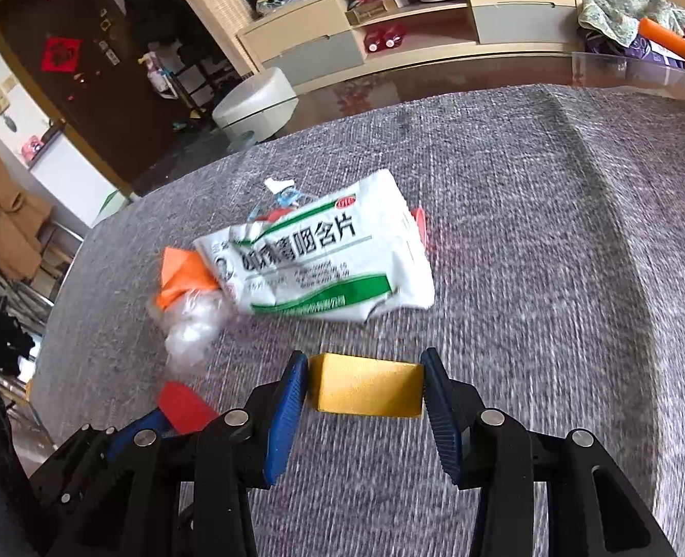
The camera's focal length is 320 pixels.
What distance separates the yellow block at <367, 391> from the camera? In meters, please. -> 0.101 m
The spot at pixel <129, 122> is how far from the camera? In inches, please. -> 64.6 in
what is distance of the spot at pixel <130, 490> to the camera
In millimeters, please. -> 50 mm
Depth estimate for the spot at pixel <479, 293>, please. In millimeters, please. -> 145 mm
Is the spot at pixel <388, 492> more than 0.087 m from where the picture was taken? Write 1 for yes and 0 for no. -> 1
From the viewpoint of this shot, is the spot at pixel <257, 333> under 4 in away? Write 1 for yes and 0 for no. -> 0
